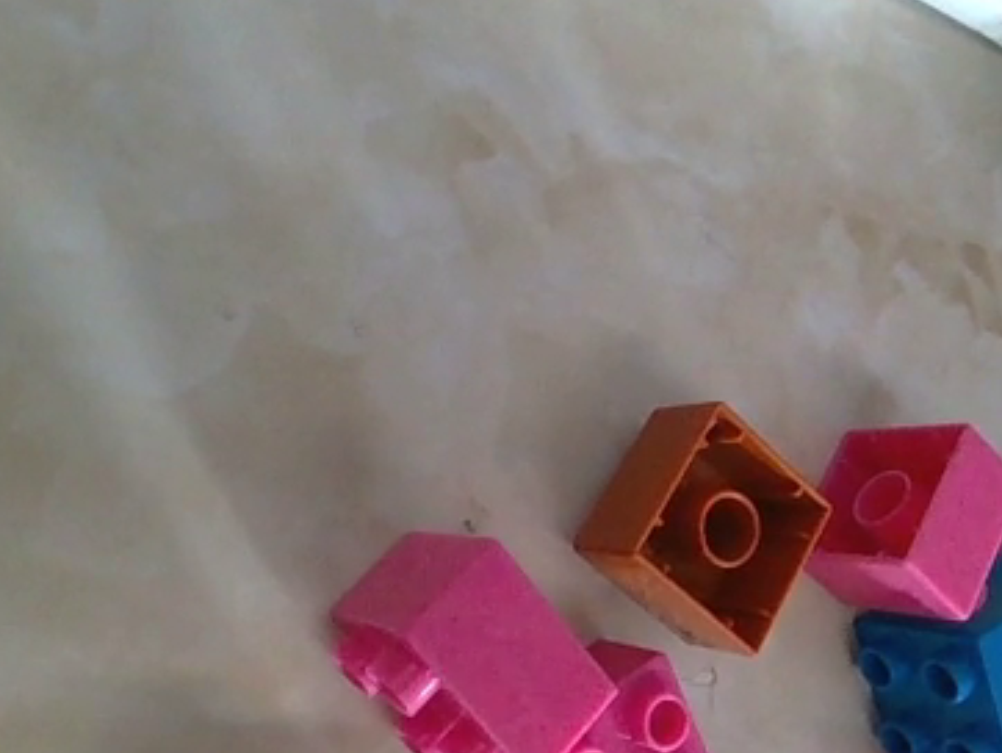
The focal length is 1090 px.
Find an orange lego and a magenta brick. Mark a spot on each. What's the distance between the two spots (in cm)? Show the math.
Orange lego: pixel (707, 524), depth ≈ 19.5 cm
Magenta brick: pixel (920, 496), depth ≈ 20.1 cm
Difference across the image ≈ 4.1 cm
Depth difference = 20.1 - 19.5 = 0.6 cm
Total distance = √(difference across the image² + depth difference²) = √(4.1² + 0.6²) = 4.1 cm
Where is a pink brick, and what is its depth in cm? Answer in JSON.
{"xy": [455, 635], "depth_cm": 15.1}
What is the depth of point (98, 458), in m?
0.16
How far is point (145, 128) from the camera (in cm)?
16.8
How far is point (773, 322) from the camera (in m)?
0.22
